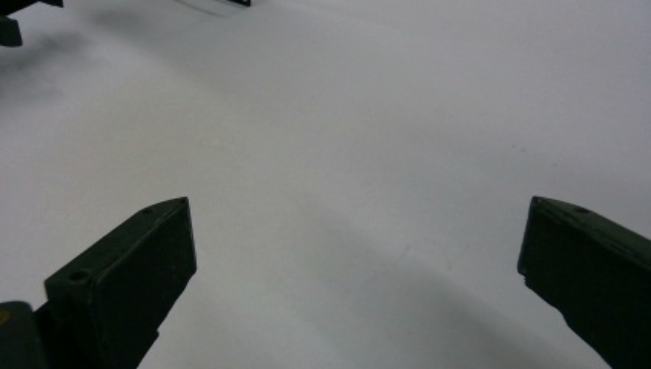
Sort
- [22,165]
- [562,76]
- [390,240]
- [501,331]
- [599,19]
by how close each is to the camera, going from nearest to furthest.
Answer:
[501,331], [390,240], [562,76], [599,19], [22,165]

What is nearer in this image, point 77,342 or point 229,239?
point 77,342

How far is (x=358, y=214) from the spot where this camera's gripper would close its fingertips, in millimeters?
53

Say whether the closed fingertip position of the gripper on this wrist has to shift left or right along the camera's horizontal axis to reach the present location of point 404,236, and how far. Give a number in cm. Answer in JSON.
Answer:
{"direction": "right", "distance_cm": 2.8}

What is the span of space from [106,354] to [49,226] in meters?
0.187

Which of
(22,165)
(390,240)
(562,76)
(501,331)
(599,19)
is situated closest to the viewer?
(501,331)

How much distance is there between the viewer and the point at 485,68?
0.211 metres

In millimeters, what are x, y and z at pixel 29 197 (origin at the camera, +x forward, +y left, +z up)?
(220, 196, -9)

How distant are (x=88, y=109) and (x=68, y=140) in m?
0.036

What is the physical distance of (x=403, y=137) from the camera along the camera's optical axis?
0.189m

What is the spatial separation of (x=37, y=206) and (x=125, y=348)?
0.207 meters

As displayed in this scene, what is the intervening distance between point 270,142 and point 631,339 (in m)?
0.179

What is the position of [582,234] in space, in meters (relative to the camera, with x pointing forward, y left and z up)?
(0.070, -0.055, -0.011)

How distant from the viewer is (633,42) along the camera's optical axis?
19.8 centimetres

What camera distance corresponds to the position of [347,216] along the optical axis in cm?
16.5

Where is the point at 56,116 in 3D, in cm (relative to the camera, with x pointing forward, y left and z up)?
(27.7, 22.5, 5.7)

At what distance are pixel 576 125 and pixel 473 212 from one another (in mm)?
77

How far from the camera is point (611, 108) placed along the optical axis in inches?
6.81

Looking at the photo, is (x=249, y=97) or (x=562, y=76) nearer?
(x=562, y=76)

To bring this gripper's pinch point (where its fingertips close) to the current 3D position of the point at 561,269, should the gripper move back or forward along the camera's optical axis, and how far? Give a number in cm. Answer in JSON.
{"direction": "back", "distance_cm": 3.6}

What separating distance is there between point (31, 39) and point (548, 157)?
54.0 centimetres

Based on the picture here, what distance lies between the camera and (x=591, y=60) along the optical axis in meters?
0.196

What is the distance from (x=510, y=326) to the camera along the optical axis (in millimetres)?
123

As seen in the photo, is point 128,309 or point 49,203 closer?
point 128,309

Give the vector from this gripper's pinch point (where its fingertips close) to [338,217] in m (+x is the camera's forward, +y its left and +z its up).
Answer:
(0.053, 0.002, -0.010)

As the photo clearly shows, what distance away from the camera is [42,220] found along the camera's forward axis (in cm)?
20.4

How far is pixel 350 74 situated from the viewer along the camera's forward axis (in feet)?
0.766
